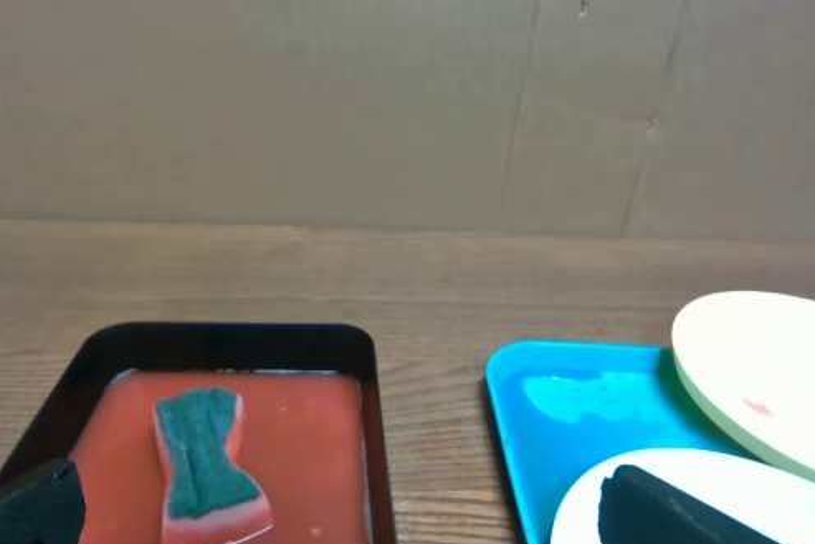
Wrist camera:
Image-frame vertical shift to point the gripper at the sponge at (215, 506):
down
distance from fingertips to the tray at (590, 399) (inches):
12.5
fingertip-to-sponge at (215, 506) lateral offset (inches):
left 2.3
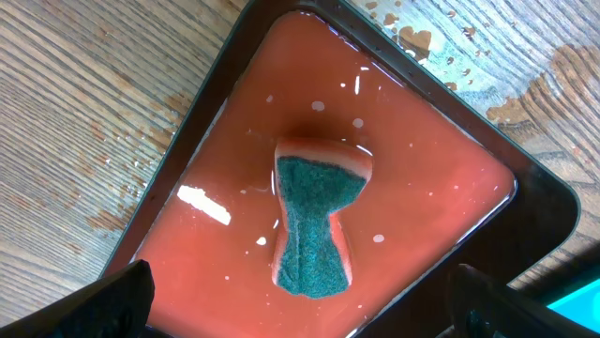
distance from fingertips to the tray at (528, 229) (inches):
5.8
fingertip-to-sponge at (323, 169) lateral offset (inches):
right 0.5
